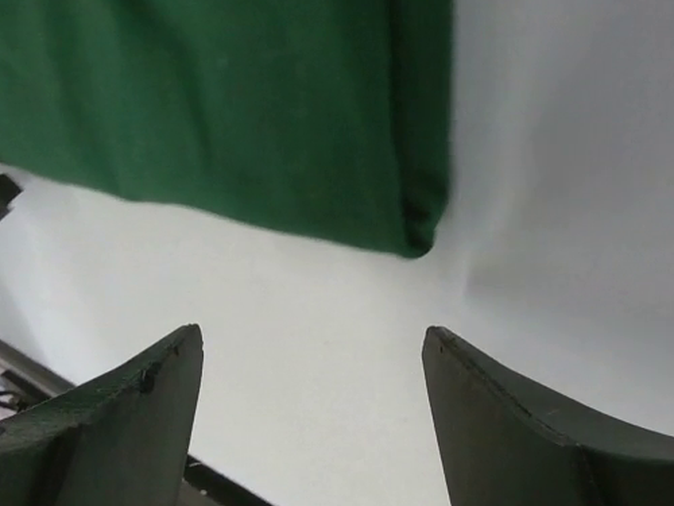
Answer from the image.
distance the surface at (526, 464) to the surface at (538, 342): 9 centimetres.
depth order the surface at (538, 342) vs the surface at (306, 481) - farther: The surface at (306, 481).
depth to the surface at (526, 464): 8 centimetres.
